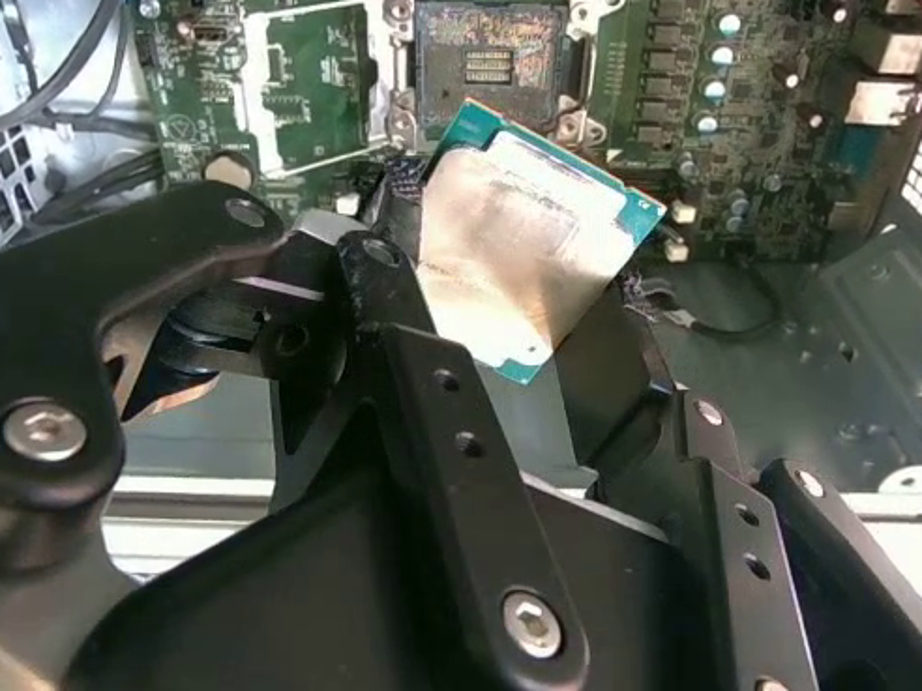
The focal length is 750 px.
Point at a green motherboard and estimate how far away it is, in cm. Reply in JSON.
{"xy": [660, 14], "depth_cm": 28.4}
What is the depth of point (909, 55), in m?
0.27
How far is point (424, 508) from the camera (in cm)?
7.0
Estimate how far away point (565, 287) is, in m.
0.15
